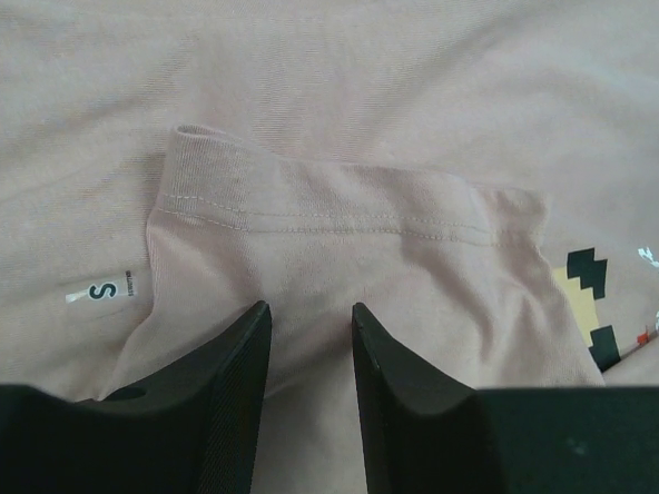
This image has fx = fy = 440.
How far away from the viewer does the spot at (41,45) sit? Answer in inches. 5.4 inches
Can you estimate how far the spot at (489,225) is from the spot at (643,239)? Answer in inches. 4.0 inches
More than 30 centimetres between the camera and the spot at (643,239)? no
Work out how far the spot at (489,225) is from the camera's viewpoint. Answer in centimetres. 18.7 centimetres
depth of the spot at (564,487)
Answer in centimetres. 2.8 centimetres
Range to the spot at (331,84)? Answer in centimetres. 17.1 centimetres
